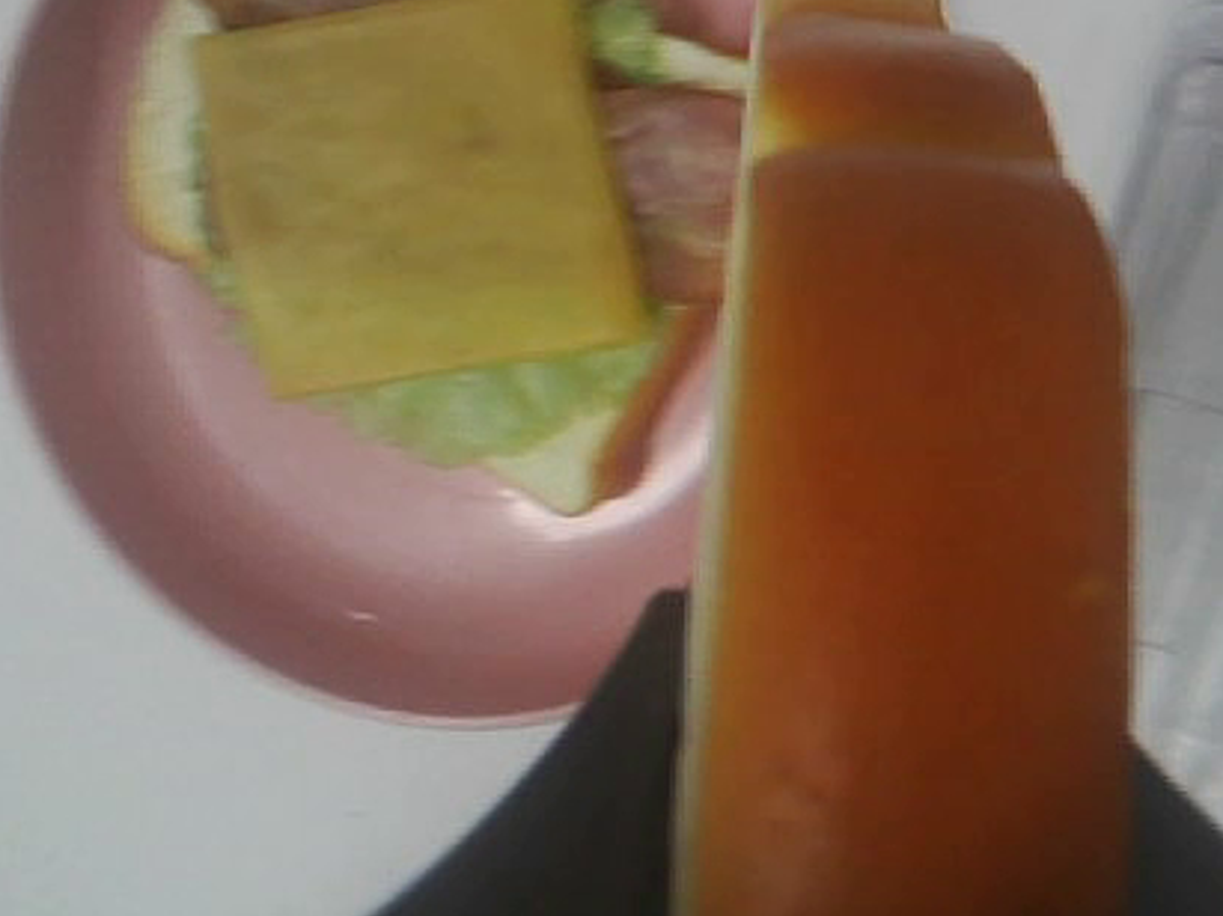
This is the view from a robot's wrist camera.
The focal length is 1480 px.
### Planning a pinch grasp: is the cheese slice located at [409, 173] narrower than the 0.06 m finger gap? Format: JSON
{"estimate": false}

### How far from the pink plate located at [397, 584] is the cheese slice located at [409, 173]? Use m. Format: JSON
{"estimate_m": 0.096}

